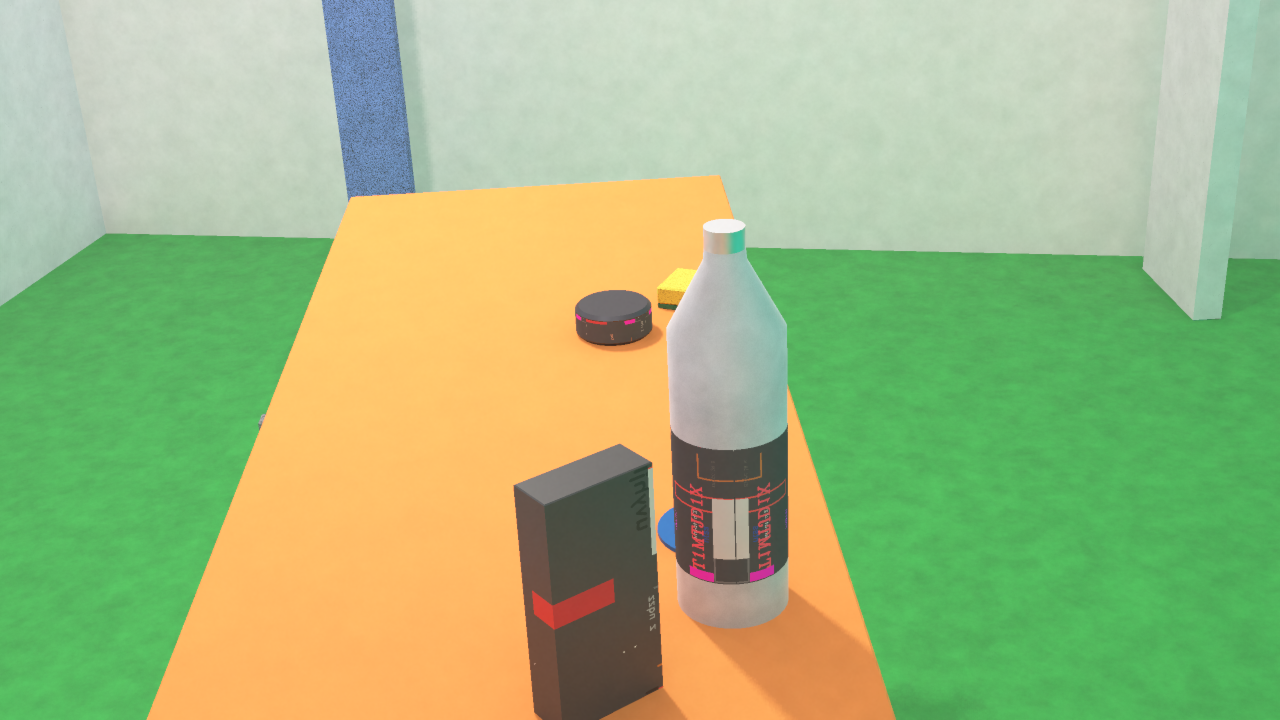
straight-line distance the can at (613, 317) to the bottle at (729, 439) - 56.5 centimeters.
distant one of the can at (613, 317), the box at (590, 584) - The can.
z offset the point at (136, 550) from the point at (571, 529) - 212.6 centimeters.
